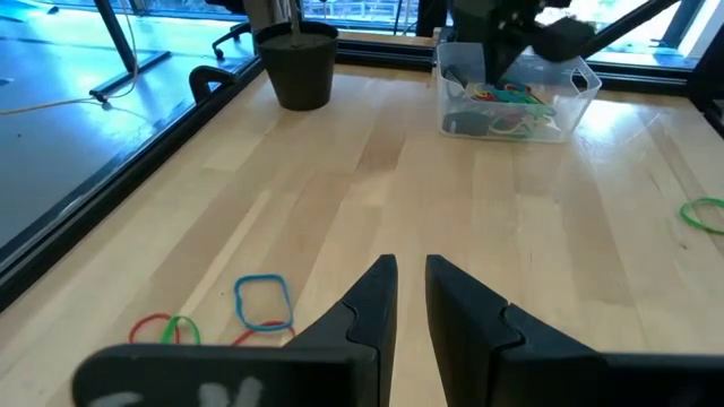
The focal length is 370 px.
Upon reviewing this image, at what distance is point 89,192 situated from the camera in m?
0.399

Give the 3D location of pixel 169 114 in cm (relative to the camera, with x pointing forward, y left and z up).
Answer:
(233.5, 125.8, 59.6)

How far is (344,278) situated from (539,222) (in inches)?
8.51

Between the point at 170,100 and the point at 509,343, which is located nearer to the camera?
the point at 509,343

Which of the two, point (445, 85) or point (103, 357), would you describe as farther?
point (445, 85)

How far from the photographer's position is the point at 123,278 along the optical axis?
0.337 meters

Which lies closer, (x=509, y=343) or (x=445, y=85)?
(x=509, y=343)

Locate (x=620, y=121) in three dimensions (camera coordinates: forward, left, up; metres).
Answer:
(0.539, -0.379, 0.128)

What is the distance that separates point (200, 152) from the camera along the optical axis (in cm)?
48.4

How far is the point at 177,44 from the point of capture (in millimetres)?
3217

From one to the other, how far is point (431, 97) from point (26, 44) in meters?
4.212

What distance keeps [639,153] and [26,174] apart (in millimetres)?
2544

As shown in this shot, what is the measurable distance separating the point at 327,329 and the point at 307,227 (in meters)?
0.326

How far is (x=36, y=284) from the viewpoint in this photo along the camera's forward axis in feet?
1.085

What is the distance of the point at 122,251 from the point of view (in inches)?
14.19

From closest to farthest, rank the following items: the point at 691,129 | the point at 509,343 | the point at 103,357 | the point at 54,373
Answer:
the point at 103,357 → the point at 509,343 → the point at 54,373 → the point at 691,129

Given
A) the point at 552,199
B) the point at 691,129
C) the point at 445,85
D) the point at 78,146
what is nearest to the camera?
the point at 552,199

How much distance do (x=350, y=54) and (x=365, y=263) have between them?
0.475 meters

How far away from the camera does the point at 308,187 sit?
432 millimetres

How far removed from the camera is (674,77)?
59.7 cm

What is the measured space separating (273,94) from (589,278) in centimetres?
51.4

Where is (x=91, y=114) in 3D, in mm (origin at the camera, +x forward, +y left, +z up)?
(2329, 1761, 597)

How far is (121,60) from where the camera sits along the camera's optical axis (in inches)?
116.34
